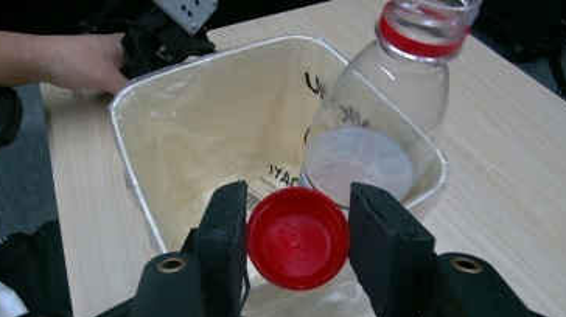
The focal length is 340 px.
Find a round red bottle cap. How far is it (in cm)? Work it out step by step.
Position in the image: (297, 238)
Edge pixels: (298, 187), (298, 289)
Size in pixels = 289 - 187 = 102 px
True size ≈ 2.9 cm
Depth = focal length × true size / size in pixels = 340 × 2.9 / 102 = 9.7 cm
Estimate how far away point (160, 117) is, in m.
0.235
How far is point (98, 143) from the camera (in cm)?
37.5
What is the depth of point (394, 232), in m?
0.073
